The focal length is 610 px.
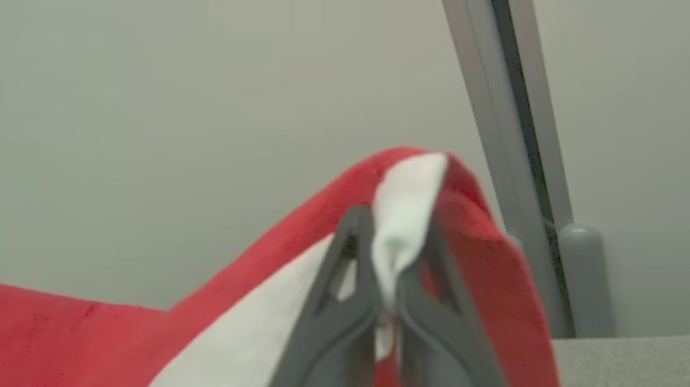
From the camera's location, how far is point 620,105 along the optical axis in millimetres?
466

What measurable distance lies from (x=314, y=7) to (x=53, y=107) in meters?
0.336

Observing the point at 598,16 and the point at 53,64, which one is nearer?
the point at 598,16

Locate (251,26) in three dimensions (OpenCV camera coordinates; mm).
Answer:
(-80, -147, 530)

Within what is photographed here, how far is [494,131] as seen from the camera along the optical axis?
0.511 m

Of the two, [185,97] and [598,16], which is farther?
[185,97]

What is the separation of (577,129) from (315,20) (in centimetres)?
23.9

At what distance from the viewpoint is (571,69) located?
464 mm

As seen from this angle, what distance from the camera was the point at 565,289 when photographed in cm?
57.5

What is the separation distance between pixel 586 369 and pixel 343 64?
1.091ft

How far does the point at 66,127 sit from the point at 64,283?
0.274m

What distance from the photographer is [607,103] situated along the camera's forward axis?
1.537 feet

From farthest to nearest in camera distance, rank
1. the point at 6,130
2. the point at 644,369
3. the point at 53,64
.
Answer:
the point at 6,130 → the point at 53,64 → the point at 644,369

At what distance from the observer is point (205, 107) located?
59.6 centimetres

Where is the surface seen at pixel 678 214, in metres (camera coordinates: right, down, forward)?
(0.292, 0.018, 0.501)

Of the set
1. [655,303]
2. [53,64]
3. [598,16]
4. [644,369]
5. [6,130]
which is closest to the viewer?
[644,369]

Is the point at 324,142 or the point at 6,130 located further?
the point at 6,130

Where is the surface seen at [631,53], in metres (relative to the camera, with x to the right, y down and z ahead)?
(0.219, -0.108, 0.440)

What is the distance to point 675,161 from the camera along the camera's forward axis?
0.475 meters

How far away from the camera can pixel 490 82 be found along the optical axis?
1.609ft

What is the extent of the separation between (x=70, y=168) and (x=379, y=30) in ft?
1.378

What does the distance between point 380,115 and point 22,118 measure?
418 millimetres

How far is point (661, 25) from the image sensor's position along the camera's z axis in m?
0.422
